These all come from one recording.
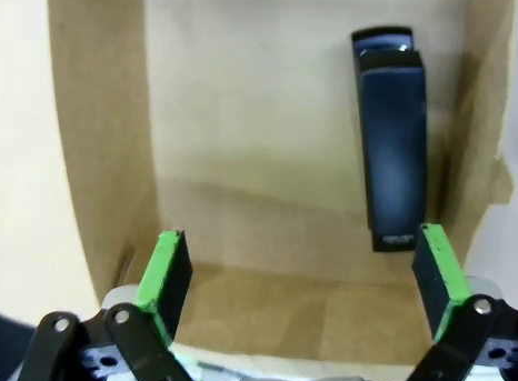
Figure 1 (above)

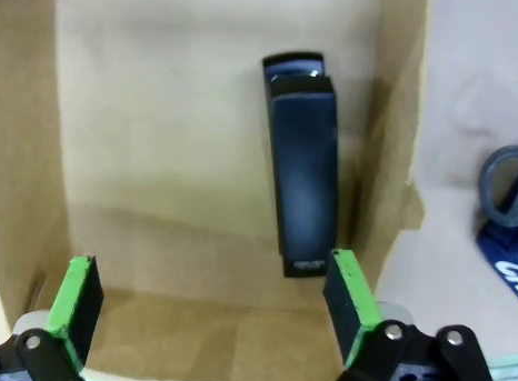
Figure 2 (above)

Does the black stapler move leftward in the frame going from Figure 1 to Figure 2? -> yes
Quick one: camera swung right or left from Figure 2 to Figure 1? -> left
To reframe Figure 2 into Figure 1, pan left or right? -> left
